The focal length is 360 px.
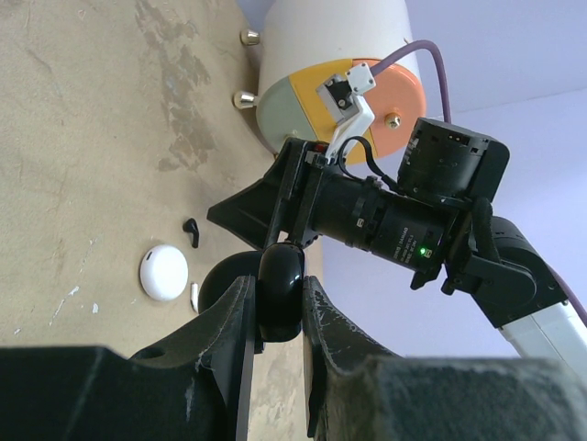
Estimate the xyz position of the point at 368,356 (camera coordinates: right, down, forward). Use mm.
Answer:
(14, 26, 69)

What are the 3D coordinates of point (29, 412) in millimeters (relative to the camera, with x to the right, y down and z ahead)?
(-23, 16, 30)

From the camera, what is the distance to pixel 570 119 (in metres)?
0.806

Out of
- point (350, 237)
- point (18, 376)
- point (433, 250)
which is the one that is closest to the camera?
point (18, 376)

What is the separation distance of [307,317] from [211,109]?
40.1cm

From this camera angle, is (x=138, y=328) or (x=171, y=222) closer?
(x=138, y=328)

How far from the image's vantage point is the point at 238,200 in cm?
32.5

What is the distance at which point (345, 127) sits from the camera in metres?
0.296

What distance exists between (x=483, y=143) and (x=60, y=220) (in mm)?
300

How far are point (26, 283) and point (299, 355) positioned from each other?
21.9 cm

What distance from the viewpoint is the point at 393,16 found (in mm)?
465

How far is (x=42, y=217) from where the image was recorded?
228 mm

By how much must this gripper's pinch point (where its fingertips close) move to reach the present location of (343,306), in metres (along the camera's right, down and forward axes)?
(0.115, 0.170, 0.692)

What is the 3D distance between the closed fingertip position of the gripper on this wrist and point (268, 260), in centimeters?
1.0

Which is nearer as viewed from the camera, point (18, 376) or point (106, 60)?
point (18, 376)

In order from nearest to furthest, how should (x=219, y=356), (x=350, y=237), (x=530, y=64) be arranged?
1. (x=219, y=356)
2. (x=350, y=237)
3. (x=530, y=64)

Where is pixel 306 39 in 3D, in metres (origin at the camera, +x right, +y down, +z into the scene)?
(0.011, -0.234, 0.450)

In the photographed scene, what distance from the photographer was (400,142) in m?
0.553

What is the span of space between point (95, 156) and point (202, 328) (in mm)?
240

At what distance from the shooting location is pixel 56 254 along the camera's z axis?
234mm

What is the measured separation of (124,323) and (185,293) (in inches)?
3.20

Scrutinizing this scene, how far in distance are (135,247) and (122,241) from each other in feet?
0.048

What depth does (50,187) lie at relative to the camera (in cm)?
23.5

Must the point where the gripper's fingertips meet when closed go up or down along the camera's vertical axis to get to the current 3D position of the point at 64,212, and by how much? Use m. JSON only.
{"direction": "up", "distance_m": 0.032}

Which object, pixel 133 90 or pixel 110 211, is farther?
pixel 133 90

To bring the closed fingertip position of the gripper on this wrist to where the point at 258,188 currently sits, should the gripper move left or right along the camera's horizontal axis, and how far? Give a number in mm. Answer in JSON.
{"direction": "left", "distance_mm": 27}

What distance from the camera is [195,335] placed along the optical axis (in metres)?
0.085
